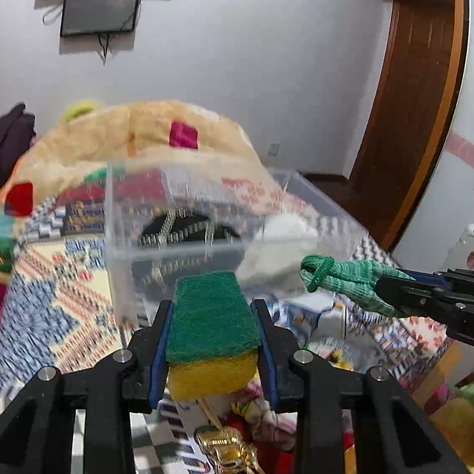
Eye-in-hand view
(1) Does nudging the glove at pixel column 344, row 279 on its right side, as the camera sees it, move it farther or closer, relative to the sponge at pixel column 212, row 328?
Solution: closer
(2) Measuring x from the photo's centre, increasing to the left, is the glove at pixel column 344, row 279's horizontal error positive or negative?
Solution: negative
